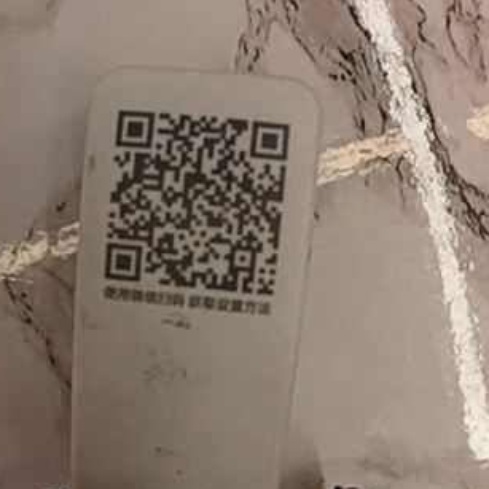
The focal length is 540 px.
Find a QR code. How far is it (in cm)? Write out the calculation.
Position in the image: (195, 199)
Edge pixels: (110, 194), (281, 209)
Span in pixels = sqrt((281 - 110)^2 + (209 - 194)^2) = 172 px
Actual span: about 2.5 cm
Depth = focal length * actual span / span in pixels = 540 * 2.5 / 172 = 7.8 cm
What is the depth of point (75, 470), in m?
0.083
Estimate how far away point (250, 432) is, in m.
0.080
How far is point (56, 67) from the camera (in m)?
0.098
